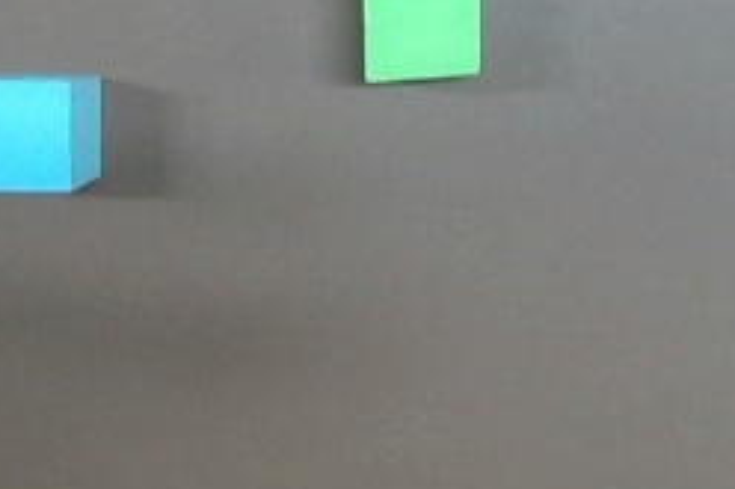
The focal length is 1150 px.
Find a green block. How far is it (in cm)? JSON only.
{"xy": [419, 4], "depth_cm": 58.8}
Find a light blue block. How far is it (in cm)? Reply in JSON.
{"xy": [31, 125], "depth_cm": 59.9}
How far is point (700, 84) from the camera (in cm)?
64.6
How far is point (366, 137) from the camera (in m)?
0.657
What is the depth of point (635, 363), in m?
0.669
